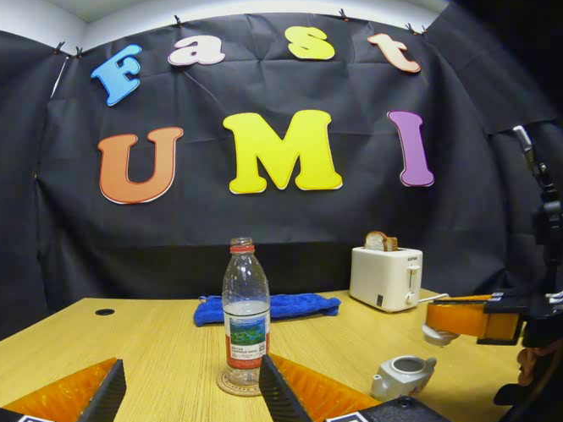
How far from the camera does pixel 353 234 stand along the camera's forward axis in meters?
0.768

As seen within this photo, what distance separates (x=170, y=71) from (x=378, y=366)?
111.4cm

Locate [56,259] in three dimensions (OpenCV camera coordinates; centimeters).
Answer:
(-72.1, 15.8, 64.1)

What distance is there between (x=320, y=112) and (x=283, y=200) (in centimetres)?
35.2

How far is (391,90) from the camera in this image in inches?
33.89

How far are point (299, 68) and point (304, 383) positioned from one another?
99.9 centimetres

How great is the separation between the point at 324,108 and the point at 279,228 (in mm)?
464

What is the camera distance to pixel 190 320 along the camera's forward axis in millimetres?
541

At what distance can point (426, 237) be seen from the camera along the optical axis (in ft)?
2.760

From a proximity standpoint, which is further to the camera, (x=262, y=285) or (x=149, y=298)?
(x=149, y=298)

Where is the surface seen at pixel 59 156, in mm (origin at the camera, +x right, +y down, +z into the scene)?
(-731, -259, 689)

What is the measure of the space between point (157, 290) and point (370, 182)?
0.740m

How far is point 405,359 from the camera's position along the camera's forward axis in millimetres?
246

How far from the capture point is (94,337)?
1.232ft

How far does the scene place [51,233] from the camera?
642 mm

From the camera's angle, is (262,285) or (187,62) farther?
(187,62)

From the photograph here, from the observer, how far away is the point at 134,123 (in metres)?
0.769

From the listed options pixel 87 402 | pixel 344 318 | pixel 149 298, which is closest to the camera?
pixel 87 402

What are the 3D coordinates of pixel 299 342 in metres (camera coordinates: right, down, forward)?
(0.047, 0.262, 0.438)

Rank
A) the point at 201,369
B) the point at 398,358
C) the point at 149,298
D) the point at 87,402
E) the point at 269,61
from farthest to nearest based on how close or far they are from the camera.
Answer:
1. the point at 269,61
2. the point at 149,298
3. the point at 201,369
4. the point at 398,358
5. the point at 87,402

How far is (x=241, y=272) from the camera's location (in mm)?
302

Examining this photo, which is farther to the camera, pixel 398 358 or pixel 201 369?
pixel 201 369

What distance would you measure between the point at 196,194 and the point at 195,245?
16.7 centimetres
